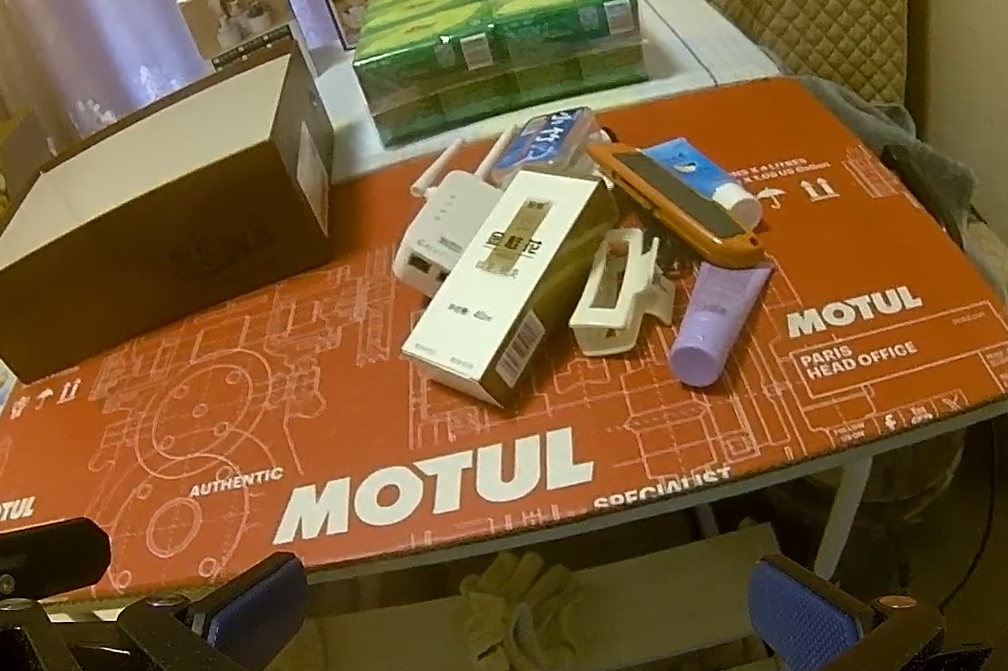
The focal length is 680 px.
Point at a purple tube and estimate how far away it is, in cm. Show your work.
Position in the image: (723, 294)
Endpoints: (689, 306), (740, 331)
Size in the image = √((740 - 689)² + (331 - 306)²) = 57 px
Real size ≈ 3.0 cm
Distance from the camera = focal length · real size / size in the image = 680 · 3.0 / 57 = 35.8 cm
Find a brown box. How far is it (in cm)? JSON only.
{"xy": [192, 203], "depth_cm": 45.0}
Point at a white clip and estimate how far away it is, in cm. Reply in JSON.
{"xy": [628, 286], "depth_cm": 38.3}
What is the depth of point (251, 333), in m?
0.483
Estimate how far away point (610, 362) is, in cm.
38.5
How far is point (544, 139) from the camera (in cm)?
45.7
